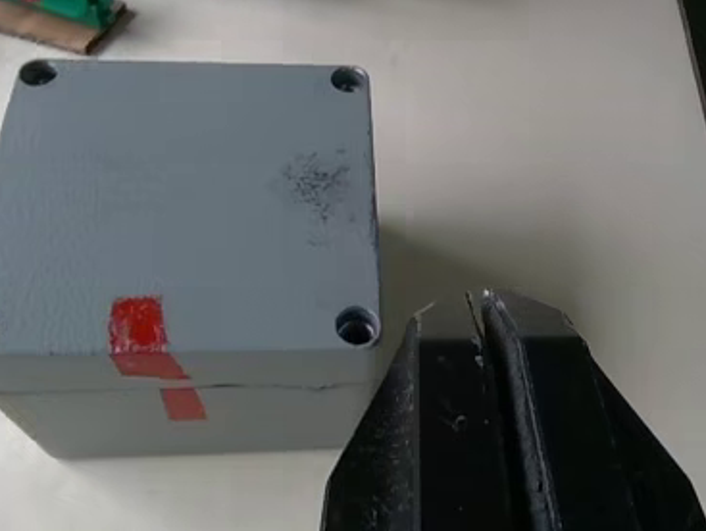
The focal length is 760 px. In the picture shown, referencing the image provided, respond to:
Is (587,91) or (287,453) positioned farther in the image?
(587,91)

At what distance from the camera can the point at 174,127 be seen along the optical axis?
161mm

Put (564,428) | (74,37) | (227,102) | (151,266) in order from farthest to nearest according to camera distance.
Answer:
(74,37) > (227,102) > (151,266) > (564,428)

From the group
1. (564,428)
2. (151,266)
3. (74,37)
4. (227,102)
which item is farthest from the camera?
(74,37)

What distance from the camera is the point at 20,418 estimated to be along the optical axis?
15.8 centimetres

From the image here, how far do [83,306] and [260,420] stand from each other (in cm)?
4.6

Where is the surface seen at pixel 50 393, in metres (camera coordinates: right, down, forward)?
(-0.057, 0.024, 0.148)

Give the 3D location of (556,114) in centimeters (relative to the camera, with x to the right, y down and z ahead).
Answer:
(6.7, -4.9, 24.4)

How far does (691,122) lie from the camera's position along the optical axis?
0.802 ft

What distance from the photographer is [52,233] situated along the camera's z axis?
0.481 feet

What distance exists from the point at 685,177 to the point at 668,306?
0.159ft

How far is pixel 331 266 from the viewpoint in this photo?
145 millimetres

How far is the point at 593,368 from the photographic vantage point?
72mm

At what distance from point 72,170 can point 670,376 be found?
155 millimetres

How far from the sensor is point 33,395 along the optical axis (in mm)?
149

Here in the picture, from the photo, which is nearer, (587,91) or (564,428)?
(564,428)

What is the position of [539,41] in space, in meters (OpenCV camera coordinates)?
(0.065, -0.078, 0.260)

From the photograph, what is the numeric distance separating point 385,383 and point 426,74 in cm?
19.0

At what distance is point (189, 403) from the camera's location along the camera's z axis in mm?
154

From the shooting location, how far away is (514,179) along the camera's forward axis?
0.23 m

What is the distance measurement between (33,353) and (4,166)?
0.04 meters

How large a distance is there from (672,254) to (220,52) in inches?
6.11

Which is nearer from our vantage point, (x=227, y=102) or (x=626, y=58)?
(x=227, y=102)
